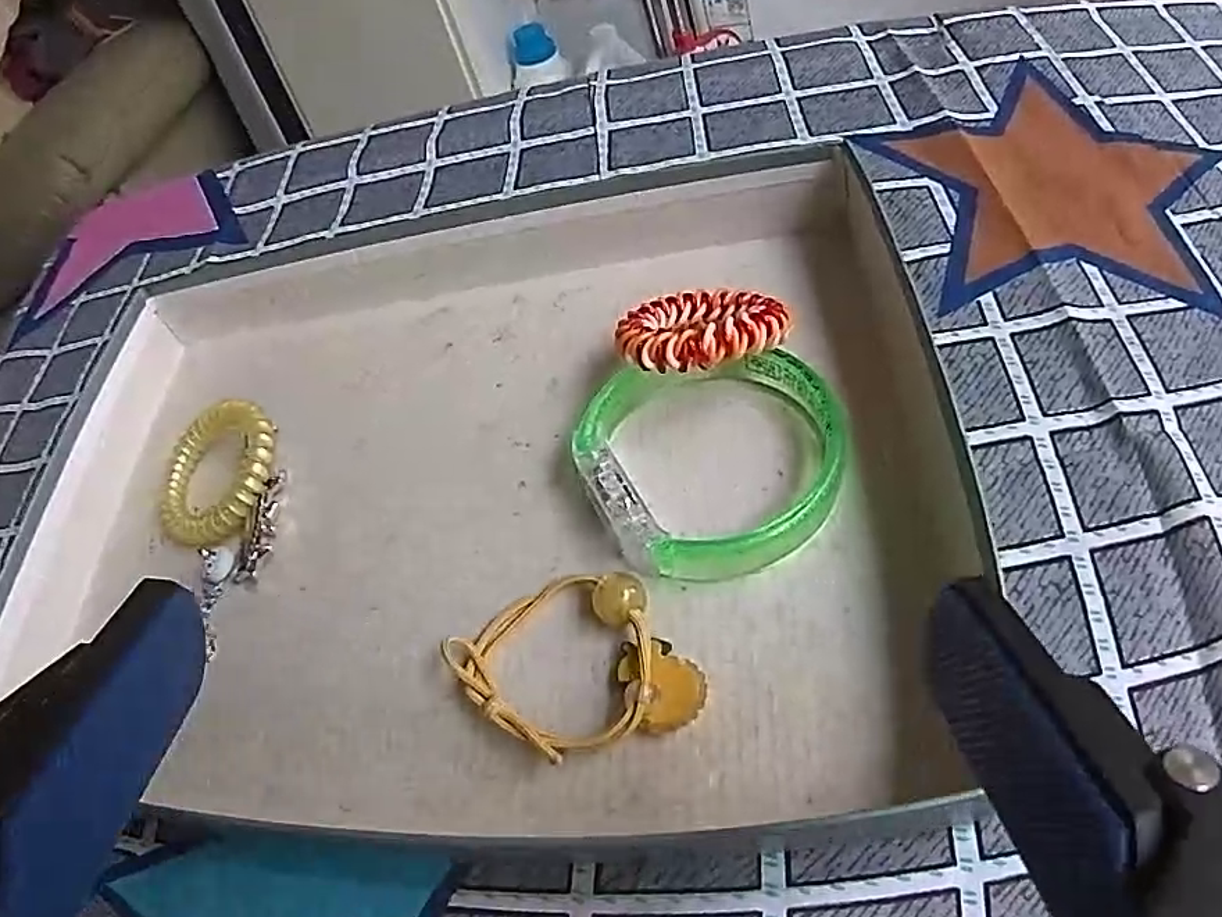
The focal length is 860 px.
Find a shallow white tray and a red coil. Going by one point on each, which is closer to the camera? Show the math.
Shallow white tray: at (425, 377), depth ≈ 29.5 cm
Red coil: at (679, 332), depth ≈ 23.5 cm
Compare the depths: 23.5 < 29.5
Answer: red coil
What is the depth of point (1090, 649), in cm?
16.8
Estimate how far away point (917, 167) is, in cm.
30.5
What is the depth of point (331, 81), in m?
1.08
